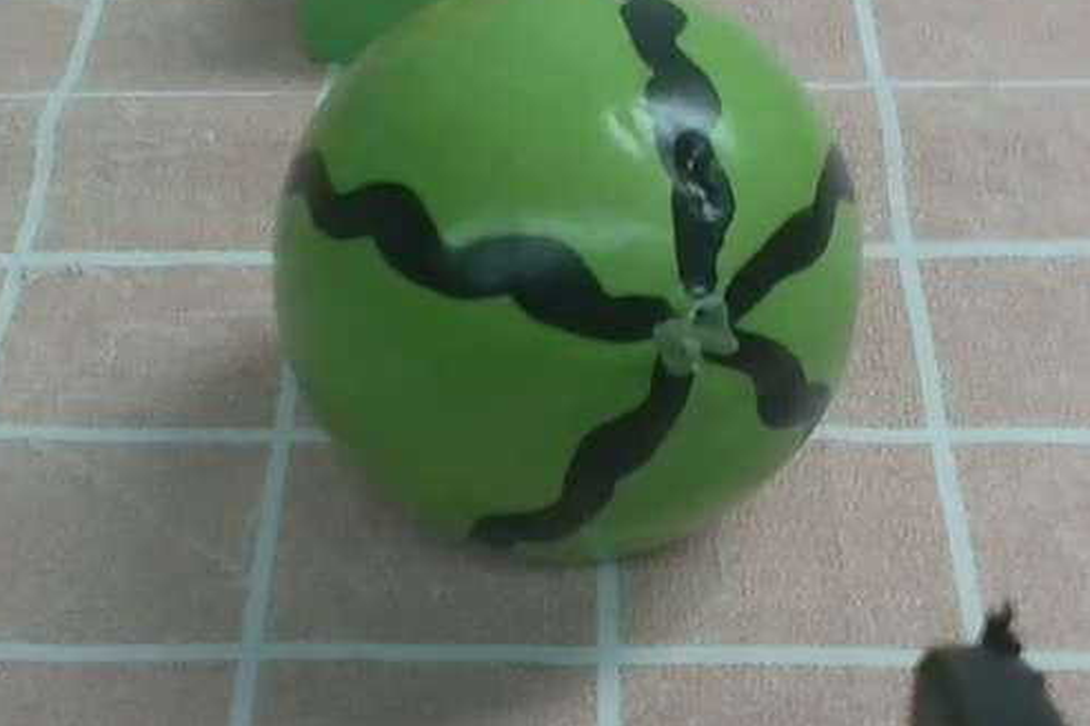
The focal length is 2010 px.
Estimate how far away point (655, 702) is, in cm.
25.9
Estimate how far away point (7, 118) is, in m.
0.35
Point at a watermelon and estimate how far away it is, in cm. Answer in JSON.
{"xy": [569, 207], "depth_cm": 22.7}
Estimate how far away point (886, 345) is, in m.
0.30
